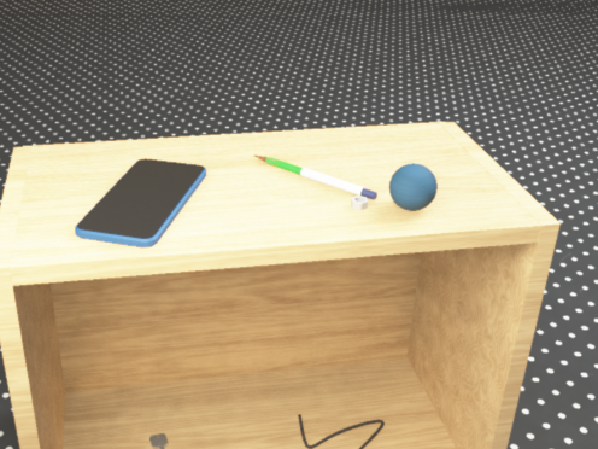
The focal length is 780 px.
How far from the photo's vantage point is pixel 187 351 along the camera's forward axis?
0.915 meters

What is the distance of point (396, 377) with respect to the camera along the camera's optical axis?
0.959m

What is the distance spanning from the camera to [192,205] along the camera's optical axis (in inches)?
25.95

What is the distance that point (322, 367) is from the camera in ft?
3.176

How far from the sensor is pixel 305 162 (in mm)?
744

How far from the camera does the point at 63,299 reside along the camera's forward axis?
33.21 inches

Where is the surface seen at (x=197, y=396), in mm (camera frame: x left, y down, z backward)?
(120, 202, -910)

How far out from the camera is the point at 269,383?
93.8 cm

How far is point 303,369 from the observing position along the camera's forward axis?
3.157 feet

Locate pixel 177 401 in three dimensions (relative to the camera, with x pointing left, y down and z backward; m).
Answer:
(0.141, 0.206, -0.901)
